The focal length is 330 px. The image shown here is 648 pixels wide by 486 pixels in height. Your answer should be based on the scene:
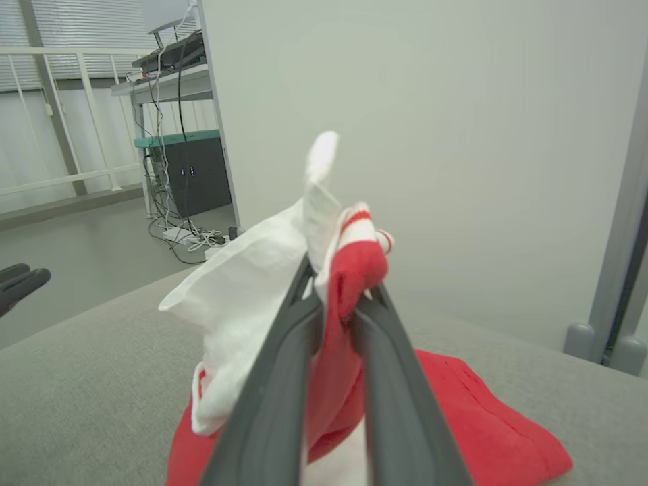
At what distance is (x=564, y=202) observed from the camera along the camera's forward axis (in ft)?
1.582

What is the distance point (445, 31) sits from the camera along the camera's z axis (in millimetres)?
518

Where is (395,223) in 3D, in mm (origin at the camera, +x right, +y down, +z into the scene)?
(153, -43, 707)

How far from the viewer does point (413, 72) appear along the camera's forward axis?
0.575 meters

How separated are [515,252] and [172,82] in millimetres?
1379

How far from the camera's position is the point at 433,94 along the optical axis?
564 mm

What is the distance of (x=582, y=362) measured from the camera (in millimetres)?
308

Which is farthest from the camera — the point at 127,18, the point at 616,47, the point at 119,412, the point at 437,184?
the point at 127,18

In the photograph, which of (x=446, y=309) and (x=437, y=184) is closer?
(x=437, y=184)

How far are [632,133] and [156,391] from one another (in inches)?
25.07

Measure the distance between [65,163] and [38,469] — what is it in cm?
223.3

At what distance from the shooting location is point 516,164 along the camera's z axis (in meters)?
0.511

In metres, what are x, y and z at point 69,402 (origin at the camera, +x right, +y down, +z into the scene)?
(-0.231, 0.145, 0.302)

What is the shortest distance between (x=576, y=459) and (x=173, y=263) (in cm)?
163.1

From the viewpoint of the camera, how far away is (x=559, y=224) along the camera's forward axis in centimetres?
49.7

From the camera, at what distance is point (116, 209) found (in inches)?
85.58

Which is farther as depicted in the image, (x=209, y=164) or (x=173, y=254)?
(x=209, y=164)

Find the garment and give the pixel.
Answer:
[491, 439]
